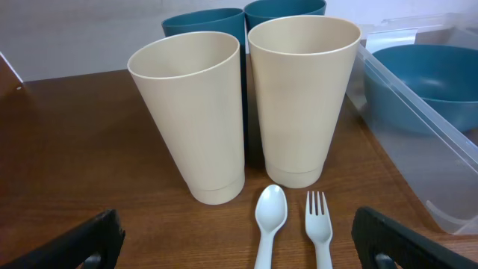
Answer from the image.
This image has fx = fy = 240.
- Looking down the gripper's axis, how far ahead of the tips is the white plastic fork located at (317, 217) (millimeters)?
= 114
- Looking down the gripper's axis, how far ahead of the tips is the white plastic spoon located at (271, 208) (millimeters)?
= 126
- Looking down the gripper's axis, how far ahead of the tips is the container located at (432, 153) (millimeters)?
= 105
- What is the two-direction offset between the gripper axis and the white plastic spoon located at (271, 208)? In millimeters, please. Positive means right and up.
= 34, -111
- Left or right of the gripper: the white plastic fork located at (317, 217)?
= right
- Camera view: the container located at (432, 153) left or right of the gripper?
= right
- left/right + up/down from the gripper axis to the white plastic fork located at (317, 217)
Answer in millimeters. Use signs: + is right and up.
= 80, -113
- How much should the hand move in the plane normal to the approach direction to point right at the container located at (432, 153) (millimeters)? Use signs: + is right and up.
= 163, -31
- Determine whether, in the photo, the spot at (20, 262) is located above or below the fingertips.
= below
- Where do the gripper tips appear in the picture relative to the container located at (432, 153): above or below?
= below
